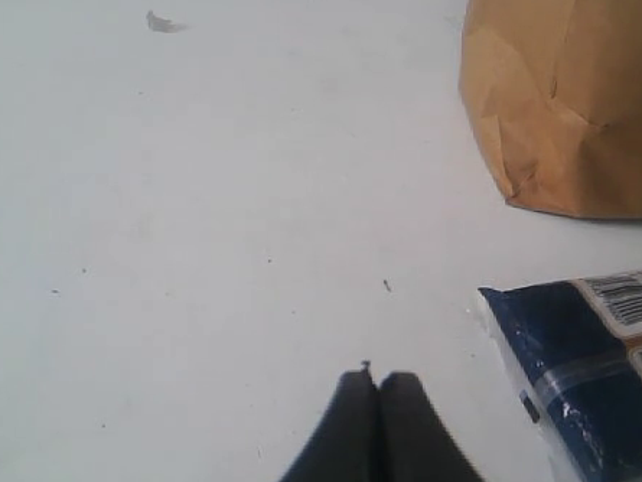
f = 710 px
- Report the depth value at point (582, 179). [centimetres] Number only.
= 34.0
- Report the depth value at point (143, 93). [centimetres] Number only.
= 43.1
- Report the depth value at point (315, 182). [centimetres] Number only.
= 37.6
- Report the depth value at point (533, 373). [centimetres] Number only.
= 27.6
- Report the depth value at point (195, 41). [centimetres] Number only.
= 47.9
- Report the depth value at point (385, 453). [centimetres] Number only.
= 9.0
